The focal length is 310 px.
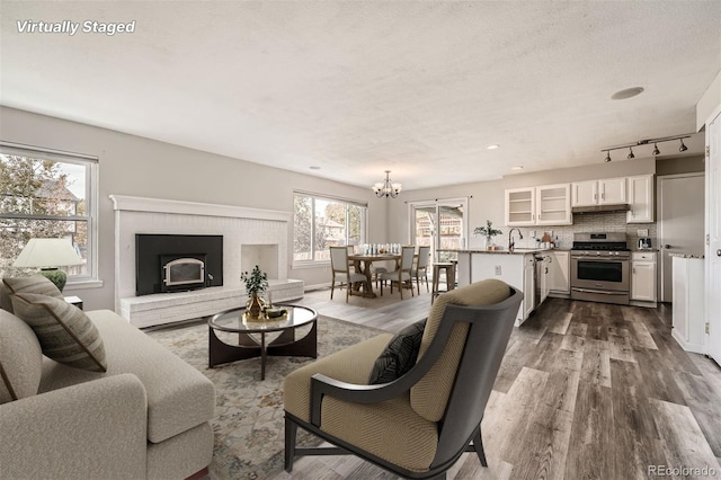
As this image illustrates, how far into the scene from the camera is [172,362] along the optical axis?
162 centimetres

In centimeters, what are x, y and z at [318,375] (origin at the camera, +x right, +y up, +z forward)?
(-18, -58, 133)

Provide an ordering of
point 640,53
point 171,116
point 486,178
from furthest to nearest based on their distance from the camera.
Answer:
point 486,178, point 171,116, point 640,53

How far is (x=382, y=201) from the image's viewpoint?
28.3 ft

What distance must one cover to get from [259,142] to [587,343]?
467cm

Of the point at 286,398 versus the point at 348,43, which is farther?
the point at 348,43

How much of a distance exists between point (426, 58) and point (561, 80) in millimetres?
1289

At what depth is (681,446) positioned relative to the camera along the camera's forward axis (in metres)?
1.66

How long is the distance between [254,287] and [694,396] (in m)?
3.36

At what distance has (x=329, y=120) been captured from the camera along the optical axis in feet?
11.8

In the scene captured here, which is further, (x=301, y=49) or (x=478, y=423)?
(x=301, y=49)

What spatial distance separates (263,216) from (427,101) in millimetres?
3416

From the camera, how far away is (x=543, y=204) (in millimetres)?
6129

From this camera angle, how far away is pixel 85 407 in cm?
101

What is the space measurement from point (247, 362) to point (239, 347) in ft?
0.80

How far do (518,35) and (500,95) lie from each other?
0.91 m

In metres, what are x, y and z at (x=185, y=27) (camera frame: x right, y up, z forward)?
(-1.15, 1.39, 2.05)

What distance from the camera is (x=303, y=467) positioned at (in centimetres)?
152

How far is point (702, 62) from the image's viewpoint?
8.00 feet

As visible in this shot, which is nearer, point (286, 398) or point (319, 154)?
point (286, 398)

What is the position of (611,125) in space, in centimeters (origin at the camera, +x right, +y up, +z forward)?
(303, 138, 378)

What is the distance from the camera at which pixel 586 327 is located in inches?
153

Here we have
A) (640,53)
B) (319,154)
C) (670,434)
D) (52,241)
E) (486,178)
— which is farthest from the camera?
(486,178)
